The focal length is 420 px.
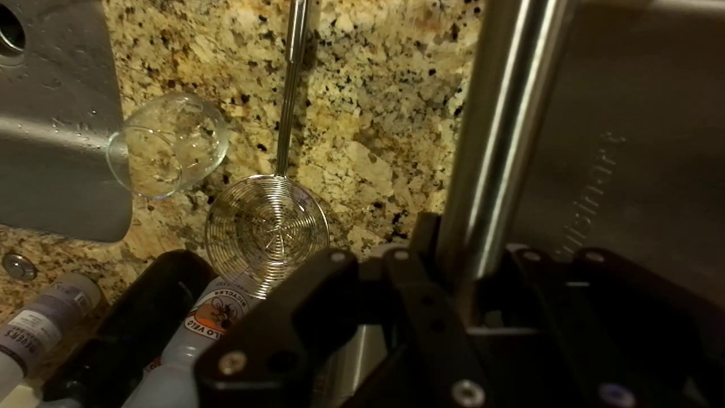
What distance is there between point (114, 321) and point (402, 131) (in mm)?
351

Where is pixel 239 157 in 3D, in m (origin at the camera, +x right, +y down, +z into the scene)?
(-0.139, -0.053, 0.462)

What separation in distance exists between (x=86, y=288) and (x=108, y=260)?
0.050 metres

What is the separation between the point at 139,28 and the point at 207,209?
20.3cm

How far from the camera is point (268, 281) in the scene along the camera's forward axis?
52.6 centimetres

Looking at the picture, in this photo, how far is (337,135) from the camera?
435 mm

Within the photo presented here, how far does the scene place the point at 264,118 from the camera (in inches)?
17.19

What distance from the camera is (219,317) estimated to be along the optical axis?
465mm

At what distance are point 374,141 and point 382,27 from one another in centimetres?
11.1

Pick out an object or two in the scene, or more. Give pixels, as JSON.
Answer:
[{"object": "wire skimmer", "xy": [278, 233]}]

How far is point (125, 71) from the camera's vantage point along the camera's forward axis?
433 millimetres

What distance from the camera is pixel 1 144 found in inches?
20.80

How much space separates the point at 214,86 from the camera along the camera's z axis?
0.428 metres

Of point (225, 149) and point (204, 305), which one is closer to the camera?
point (225, 149)

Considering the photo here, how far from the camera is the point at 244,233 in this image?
50.7 centimetres

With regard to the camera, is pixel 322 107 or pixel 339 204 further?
pixel 339 204

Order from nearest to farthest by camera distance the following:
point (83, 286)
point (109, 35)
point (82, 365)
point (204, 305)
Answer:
point (82, 365) → point (109, 35) → point (204, 305) → point (83, 286)

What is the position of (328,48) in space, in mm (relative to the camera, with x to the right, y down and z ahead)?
(-35, -149, 395)
